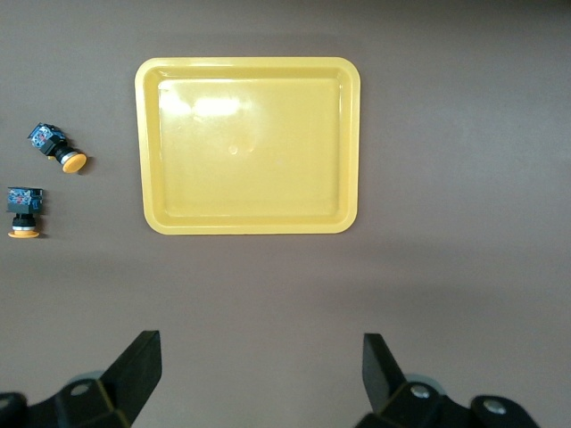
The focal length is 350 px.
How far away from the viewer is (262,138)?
21.64 inches

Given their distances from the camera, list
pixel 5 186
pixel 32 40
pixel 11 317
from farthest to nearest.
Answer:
pixel 11 317 > pixel 5 186 > pixel 32 40

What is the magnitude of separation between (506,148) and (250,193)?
0.423 m

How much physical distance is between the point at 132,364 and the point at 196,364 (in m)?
0.545

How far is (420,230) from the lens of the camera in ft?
1.896

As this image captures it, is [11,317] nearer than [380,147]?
No

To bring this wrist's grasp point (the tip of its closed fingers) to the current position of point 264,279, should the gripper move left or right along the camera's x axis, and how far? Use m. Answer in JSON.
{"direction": "left", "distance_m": 0.029}

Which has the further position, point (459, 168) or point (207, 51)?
point (459, 168)

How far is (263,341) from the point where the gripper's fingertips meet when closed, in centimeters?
47.2

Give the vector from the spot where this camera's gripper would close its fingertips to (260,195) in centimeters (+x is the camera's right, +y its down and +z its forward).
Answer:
(-3.4, -9.2, 40.2)

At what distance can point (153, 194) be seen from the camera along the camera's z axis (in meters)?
0.539

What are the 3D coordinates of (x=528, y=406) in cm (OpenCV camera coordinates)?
(44.7, 35.5, 63.6)

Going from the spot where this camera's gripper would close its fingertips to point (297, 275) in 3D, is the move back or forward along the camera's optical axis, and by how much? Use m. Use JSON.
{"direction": "forward", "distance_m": 0.423}

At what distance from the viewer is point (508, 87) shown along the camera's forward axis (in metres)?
0.541

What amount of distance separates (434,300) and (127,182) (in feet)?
1.820

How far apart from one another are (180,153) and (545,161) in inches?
23.44

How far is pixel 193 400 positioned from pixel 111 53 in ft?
1.980

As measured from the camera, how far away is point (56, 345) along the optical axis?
1.977ft

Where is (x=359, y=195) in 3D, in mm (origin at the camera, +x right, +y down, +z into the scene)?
(118, -32, 566)

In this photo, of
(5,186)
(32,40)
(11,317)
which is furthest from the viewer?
(11,317)

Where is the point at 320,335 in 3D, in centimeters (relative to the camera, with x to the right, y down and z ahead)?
(5.8, 21.2, 60.6)

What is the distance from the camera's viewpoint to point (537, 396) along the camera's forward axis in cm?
63.3

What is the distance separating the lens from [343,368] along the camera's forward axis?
2.027ft

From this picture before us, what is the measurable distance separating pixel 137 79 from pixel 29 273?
37.6 centimetres

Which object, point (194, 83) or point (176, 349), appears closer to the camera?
point (194, 83)

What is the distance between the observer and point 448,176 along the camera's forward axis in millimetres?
564

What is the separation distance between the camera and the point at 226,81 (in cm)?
53.4
